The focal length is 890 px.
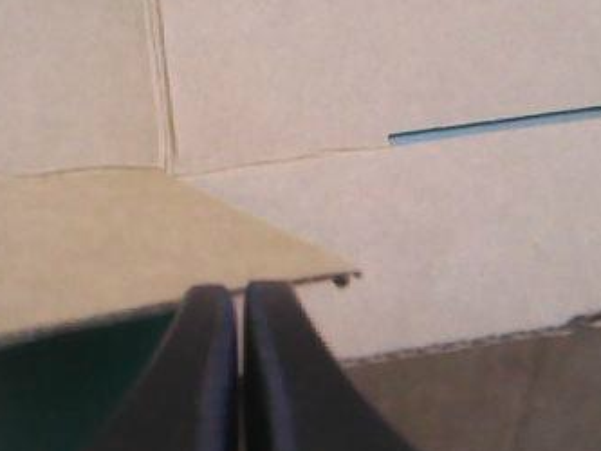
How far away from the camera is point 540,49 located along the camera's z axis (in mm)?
230

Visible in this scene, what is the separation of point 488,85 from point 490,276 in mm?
48

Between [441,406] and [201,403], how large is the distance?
13.3cm

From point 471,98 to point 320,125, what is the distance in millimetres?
39

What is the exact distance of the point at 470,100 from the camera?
226 mm

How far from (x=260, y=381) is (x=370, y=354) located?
0.122 metres

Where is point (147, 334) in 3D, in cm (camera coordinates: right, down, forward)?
(-3.5, 2.5, 20.7)

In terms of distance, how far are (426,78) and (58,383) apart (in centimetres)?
11.5

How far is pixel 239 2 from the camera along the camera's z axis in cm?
22.5

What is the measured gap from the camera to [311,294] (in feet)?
0.705

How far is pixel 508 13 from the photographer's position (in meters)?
0.231

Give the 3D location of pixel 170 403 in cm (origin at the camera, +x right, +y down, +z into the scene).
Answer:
(-1.3, 1.7, 8.8)

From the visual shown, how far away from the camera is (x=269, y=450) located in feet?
0.278

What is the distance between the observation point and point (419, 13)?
8.96 inches

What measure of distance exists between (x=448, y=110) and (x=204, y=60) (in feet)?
0.205

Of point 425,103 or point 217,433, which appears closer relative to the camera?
point 217,433

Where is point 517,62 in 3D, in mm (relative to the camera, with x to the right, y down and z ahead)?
(55, -42, 229)

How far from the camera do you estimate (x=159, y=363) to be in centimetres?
9.5

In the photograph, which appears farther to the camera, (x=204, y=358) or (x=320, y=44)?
(x=320, y=44)

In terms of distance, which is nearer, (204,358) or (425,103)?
(204,358)

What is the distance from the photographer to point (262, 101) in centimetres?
22.1
